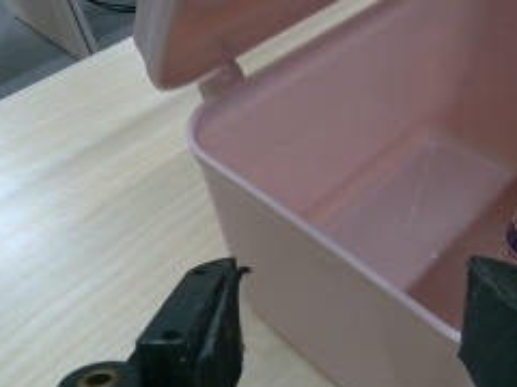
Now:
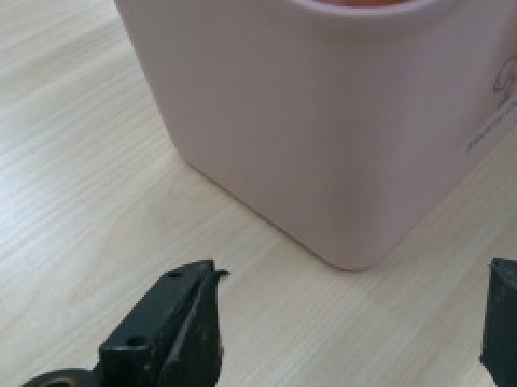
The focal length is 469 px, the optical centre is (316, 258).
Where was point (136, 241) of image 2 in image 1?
out of view
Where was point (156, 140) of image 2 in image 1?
hidden
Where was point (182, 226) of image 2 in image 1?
[255, 384]
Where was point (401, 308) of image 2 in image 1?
out of view
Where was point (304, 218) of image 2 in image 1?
out of view
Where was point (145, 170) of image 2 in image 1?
hidden
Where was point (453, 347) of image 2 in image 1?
out of view
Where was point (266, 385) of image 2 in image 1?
out of view
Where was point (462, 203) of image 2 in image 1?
out of view
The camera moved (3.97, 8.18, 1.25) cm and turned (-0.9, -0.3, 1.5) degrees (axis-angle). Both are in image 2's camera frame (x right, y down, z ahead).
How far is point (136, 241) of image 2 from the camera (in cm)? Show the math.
Match in image 1: out of view, so can't triangulate
Estimated depth ≈ 23.8 cm
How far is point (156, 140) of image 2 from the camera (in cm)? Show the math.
Match in image 1: hidden, so can't triangulate
Estimated depth ≈ 28.2 cm
